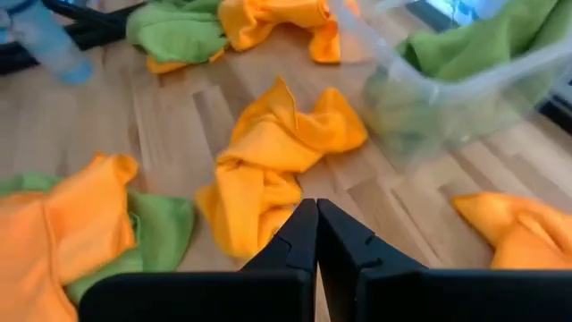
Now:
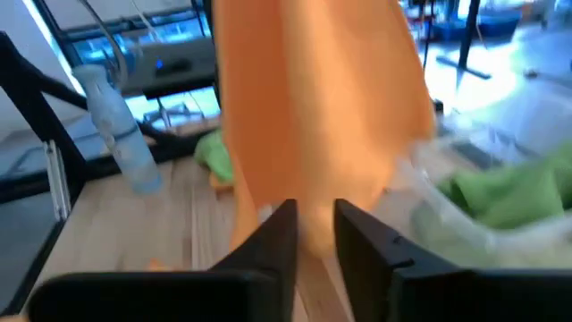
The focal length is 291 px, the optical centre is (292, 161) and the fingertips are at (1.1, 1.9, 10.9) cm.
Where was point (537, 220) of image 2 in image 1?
[485, 69]
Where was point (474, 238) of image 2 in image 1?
[419, 91]
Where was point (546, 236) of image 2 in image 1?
[489, 82]
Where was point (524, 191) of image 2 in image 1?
[476, 43]
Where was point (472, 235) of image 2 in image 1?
[418, 89]
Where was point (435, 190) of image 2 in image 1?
[388, 49]
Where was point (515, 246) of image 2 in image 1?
[458, 93]
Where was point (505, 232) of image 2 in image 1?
[451, 83]
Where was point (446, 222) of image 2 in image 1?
[393, 78]
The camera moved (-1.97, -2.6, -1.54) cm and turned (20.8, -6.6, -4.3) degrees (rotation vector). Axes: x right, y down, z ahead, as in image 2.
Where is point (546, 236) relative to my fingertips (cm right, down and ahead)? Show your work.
Same point in image 1: (489, 82)
Lens distortion: small, but the parallax is too slight for a reliable depth
Depth ≈ 21.1 cm
Right of the camera ≈ 18.7 cm
Down from the camera ≈ 5.5 cm
From the fingertips = (right, down, depth) - fingertips = (18.7, 5.5, 21.1) - (1.1, 1.9, 10.9) = (17.6, 3.6, 10.2) cm
Between the fingers? no
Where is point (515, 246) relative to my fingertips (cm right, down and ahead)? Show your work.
Same point in image 1: (458, 93)
Lens distortion: small
With the camera's turn undone = (458, 93) rotated by (-20.8, 6.6, 4.3) degrees = (505, 214)
Disparity in y = 214 - 246 = -32 px
Pixels from centre = 214 - 161 = 53 px
Depth = (focal length * move down - pixels from centre * move ahead) / disparity = (291 * (-2.6) - 53 * (-1.54)) / (-32) = (-756.6 - (-81.62)) / (-32) = -674.98 / (-32) = 21.1 cm
Right of the camera ≈ 16.4 cm
Down from the camera ≈ 6.2 cm
From the fingertips = (right, down, depth) - fingertips = (16.4, 6.2, 21.1) - (1.1, 1.9, 10.9) = (15.3, 4.3, 10.2) cm
Between the fingers? no
